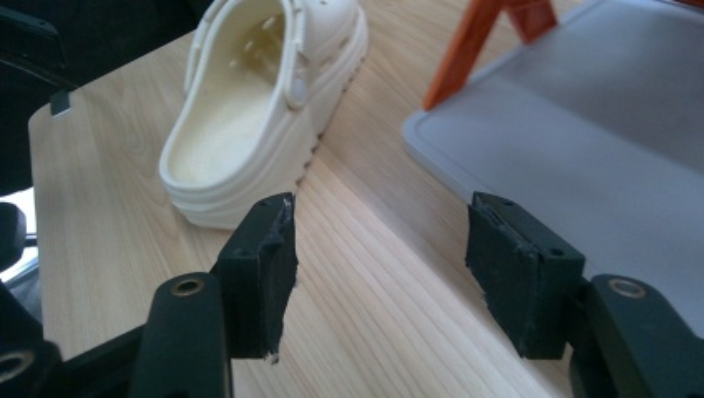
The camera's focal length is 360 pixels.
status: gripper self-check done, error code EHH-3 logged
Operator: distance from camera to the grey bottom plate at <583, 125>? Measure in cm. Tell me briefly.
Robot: Depth: 23.6 centimeters.
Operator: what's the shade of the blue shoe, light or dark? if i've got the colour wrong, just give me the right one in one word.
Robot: white
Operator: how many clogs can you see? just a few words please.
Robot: just one clog
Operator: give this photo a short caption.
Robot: gripper over a wooden table
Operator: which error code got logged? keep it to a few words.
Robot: error code EHH-3
